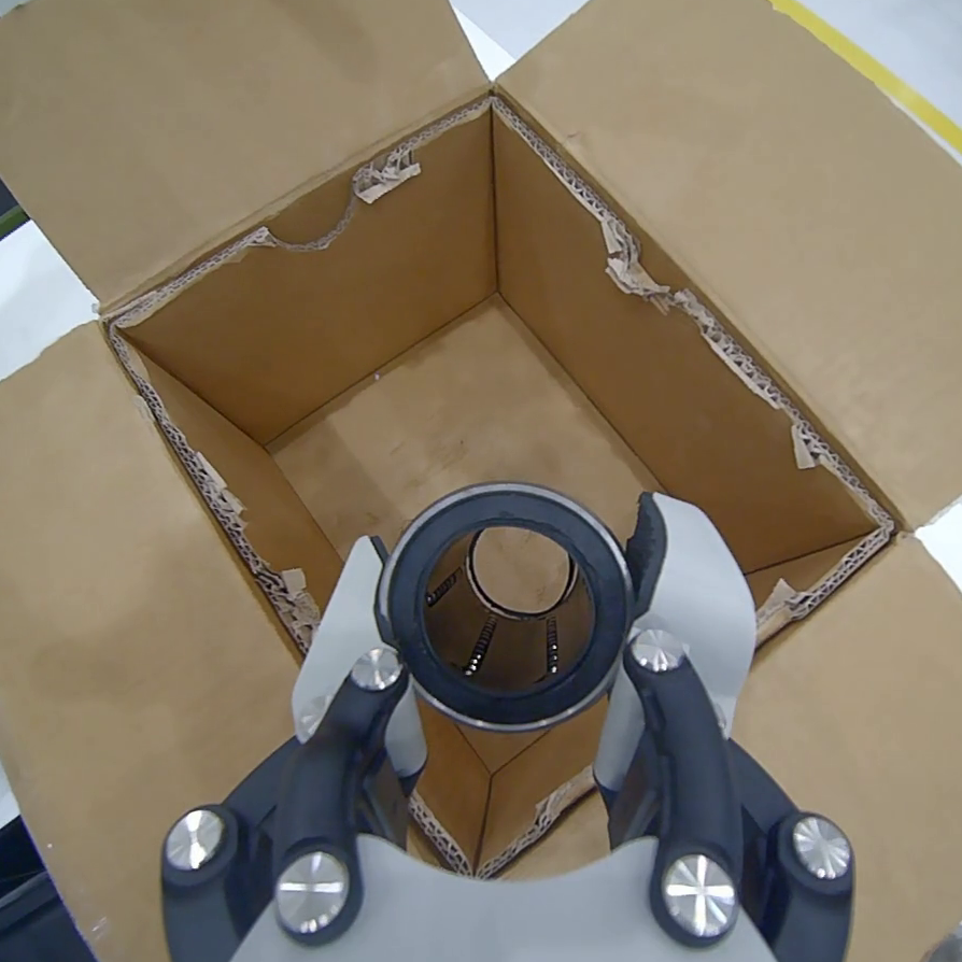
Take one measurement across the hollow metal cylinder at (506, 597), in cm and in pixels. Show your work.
Physical size ~ 4.7 cm
Edge pixels: (443, 497), (578, 712)
Apparent size = sqrt((578 - 443)**2 + (712 - 497)**2) = 254 px
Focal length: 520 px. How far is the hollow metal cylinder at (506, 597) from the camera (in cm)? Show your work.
Depth = focal length * physical size / apparent size = 520 * 4.7 / 254 = 9.6 cm
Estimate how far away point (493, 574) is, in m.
0.358
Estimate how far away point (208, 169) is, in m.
0.228
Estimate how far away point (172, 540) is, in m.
0.205
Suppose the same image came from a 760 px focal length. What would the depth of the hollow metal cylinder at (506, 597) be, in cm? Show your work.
Depth = focal length * physical size / apparent size = 760 * 4.7 / 254 = 14.1 cm
